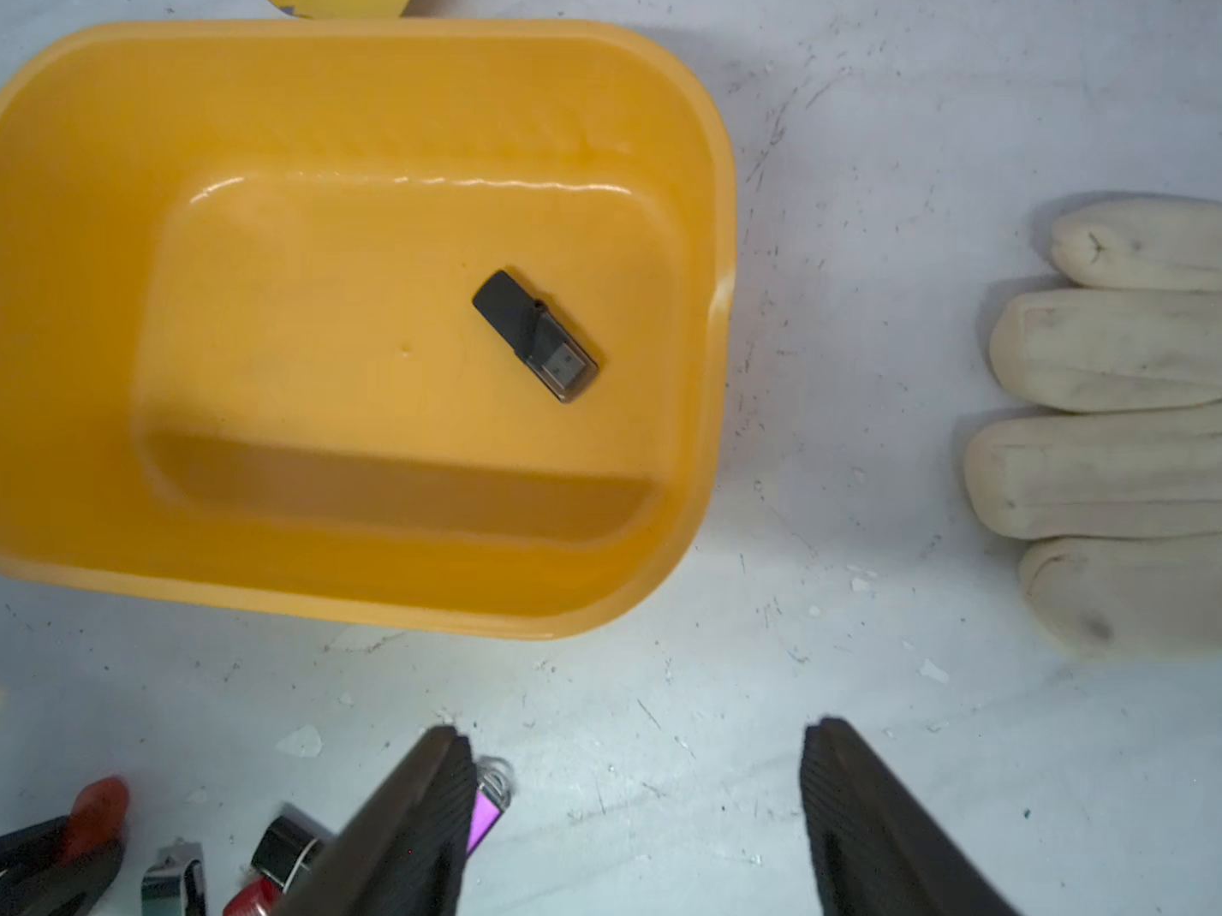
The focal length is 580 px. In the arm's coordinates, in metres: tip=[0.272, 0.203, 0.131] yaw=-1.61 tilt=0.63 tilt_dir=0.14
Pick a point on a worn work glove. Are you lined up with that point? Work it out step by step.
Worn work glove: at (1200, 421)
Where the gripper would land if it went straight down: (674, 628)
Gap right in the picture ≈ 0.175 m
Gap up in the picture ≈ 0.069 m
Picture right, in the arm's axes = (cos(yaw), sin(yaw)) = (cos(-1.61), sin(-1.61)) = (-0.039, -0.999)
Picture up, in the arm's axes = (-sin(yaw), cos(yaw)) = (0.999, -0.039)
Move = gap right · picture right + gap up · picture up = 0.175 · (-0.039, -0.999) + 0.069 · (0.999, -0.039) = (0.062, -0.178) m
New position = tip + move = (0.272, 0.203) + (0.062, -0.178) = (0.334, 0.025) m
Length of the move = √(0.062² + (-0.178)²) = 0.188 m
Lined up (within 0.02 m)? 0.188 ≥ 0.02, so no
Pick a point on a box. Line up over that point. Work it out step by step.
Box: at (40, 324)
Where the gripper would land if it went straight down: (674, 628)
Gap right in the picture ≈ -0.220 m
Gap up in the picture ≈ 0.096 m
Picture right, in the arm's axes = (cos(yaw), sin(yaw)) = (cos(-1.61), sin(-1.61)) = (-0.039, -0.999)
Picture up, in the arm's axes = (-sin(yaw), cos(yaw)) = (0.999, -0.039)
Move = gap right · picture right + gap up · picture up = -0.220 · (-0.039, -0.999) + 0.096 · (0.999, -0.039) = (0.104, 0.216) m
New position = tip + move = (0.272, 0.203) + (0.104, 0.216) = (0.376, 0.419) m
Length of the move = √(0.104² + 0.216²) = 0.240 m
Lined up before moving (within 0.02 m)? 0.240 ≥ 0.02, so no
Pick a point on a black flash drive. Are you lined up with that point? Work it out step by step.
Black flash drive: at (533, 333)
Where the gripper would land if it went straight down: (674, 628)
Gap right in the picture ≈ -0.051 m
Gap up in the picture ≈ 0.100 m
Picture right, in the arm's axes = (cos(yaw), sin(yaw)) = (cos(-1.61), sin(-1.61)) = (-0.039, -0.999)
Picture up, in the arm's axes = (-sin(yaw), cos(yaw)) = (0.999, -0.039)
Move = gap right · picture right + gap up · picture up = -0.051 · (-0.039, -0.999) + 0.100 · (0.999, -0.039) = (0.102, 0.047) m
New position = tip + move = (0.272, 0.203) + (0.102, 0.047) = (0.374, 0.250) m
Length of the move = √(0.102² + 0.047²) = 0.112 m
Lined up (within 0.02 m)? 0.112 ≥ 0.02, so no
